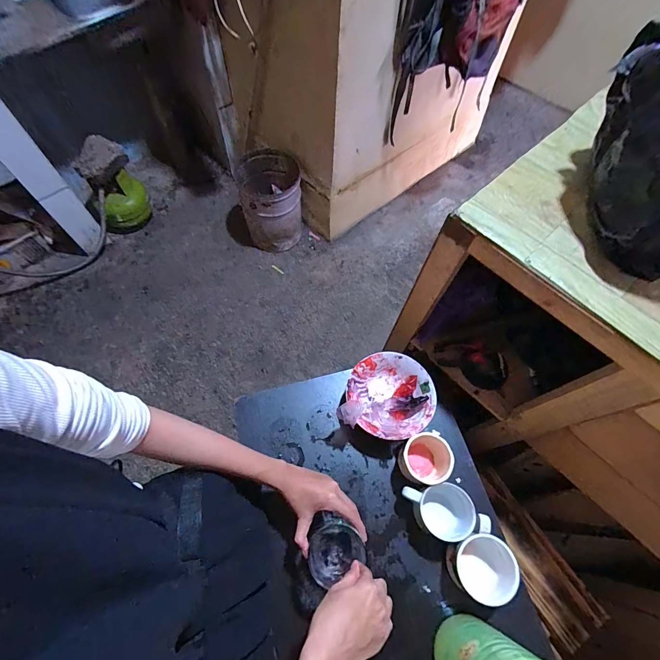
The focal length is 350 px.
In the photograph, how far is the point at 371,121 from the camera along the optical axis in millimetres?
1436

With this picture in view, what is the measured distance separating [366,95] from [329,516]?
4.693 ft

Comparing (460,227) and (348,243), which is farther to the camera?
(348,243)

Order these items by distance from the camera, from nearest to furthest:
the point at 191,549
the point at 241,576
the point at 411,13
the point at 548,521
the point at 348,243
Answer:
the point at 191,549
the point at 241,576
the point at 548,521
the point at 411,13
the point at 348,243

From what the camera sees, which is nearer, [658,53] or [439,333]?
[658,53]

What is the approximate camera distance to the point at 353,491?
0.589 m

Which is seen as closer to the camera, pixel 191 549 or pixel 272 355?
pixel 191 549

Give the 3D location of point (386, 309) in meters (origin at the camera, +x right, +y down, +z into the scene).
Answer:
(0.249, -0.090, 1.561)

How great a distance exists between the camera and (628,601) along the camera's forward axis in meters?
0.746

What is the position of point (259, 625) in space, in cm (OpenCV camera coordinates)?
(-8.5, 35.6, 39.9)

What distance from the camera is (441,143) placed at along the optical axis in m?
1.926

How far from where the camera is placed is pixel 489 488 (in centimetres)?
70.0

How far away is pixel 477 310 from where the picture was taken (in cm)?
71.4

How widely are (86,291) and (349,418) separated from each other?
64.48 inches

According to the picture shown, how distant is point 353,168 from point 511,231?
1.229 m

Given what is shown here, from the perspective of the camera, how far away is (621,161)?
43.0cm

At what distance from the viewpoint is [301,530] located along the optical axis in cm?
48.2

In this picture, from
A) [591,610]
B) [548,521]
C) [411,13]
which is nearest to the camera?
[591,610]

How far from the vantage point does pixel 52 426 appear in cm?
25.2

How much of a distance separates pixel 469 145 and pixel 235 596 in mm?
2592

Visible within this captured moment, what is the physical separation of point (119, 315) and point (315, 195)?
1.054 m

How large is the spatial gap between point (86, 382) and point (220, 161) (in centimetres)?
191.2

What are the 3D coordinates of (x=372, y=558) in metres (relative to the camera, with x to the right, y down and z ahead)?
(0.067, 0.368, 0.544)
